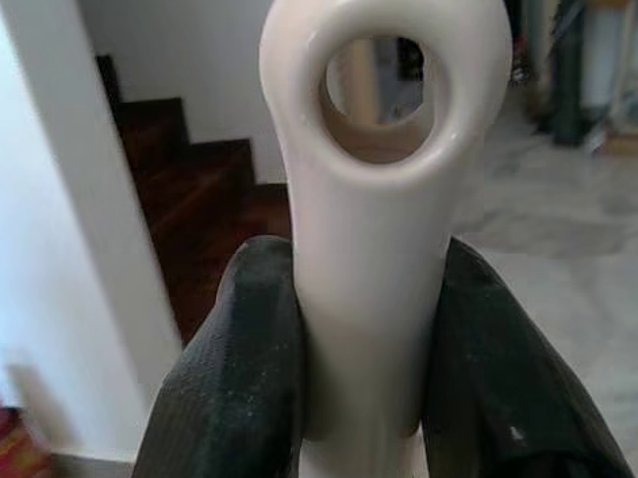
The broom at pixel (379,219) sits 6 centimetres from the camera.
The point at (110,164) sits 88 centimetres from the camera.
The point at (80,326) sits 90 centimetres from the camera.
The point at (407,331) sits 7 centimetres from the camera.
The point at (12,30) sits 72 centimetres from the camera.
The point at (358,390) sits 7 centimetres from the camera.
